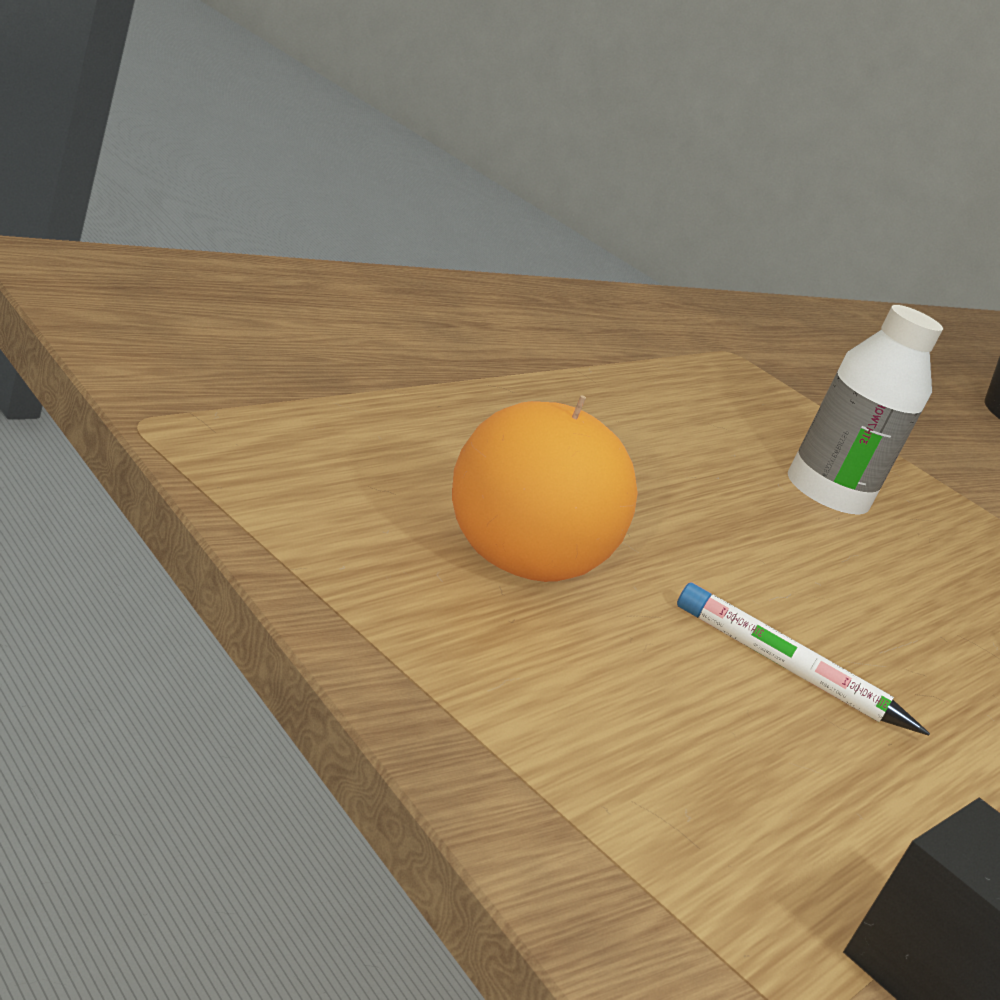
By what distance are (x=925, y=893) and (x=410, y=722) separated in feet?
0.60

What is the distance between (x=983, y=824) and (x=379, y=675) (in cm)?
21.7

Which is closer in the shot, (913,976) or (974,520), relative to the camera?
(913,976)

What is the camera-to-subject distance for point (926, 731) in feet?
2.06

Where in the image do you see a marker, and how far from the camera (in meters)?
[796, 658], 0.639 meters

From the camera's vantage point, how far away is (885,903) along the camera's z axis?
478mm

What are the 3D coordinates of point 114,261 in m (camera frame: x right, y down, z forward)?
(-0.206, -0.127, 0.781)

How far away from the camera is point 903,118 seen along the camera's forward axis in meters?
3.12

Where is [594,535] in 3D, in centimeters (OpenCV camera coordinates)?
(3.9, 1.5, 60.2)

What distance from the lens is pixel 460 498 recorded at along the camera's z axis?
614 millimetres

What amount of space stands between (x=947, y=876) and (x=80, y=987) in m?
0.95

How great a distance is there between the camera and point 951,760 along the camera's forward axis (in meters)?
0.63

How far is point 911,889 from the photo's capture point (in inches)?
18.54

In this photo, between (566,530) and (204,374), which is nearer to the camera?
(566,530)

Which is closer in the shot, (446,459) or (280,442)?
(280,442)

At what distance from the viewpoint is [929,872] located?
0.47 metres

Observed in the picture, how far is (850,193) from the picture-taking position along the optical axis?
3.22m

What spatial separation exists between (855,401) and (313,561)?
354mm
